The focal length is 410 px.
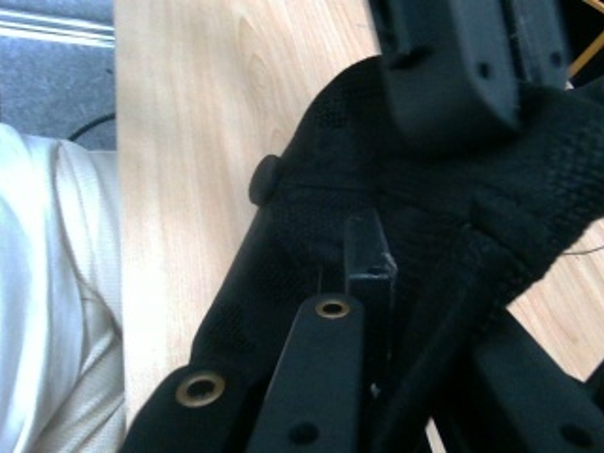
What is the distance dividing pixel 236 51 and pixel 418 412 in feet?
1.315

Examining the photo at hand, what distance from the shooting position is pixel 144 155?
12.55 inches

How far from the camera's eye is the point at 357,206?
0.305ft

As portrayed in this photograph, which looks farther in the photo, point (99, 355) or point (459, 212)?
point (99, 355)

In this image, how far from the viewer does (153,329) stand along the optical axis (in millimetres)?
259

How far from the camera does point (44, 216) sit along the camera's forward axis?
0.306 meters

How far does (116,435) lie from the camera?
280 mm

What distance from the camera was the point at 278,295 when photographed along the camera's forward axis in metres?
0.114

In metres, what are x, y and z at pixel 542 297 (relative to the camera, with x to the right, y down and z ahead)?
(0.219, 0.065, 0.354)

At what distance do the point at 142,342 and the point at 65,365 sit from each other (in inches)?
2.55

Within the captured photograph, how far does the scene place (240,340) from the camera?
122 mm

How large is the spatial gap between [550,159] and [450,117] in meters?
0.018

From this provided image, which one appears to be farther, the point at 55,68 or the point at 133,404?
the point at 55,68

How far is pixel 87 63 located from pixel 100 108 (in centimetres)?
17.0

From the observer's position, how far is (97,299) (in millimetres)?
305

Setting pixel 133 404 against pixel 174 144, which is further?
pixel 174 144

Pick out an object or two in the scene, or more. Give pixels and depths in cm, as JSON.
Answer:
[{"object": "white sleeve", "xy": [16, 284], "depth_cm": 27.8}, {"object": "cap", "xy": [495, 206], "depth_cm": 6.6}]

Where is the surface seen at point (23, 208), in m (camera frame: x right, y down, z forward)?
(-0.193, -0.013, 0.303)
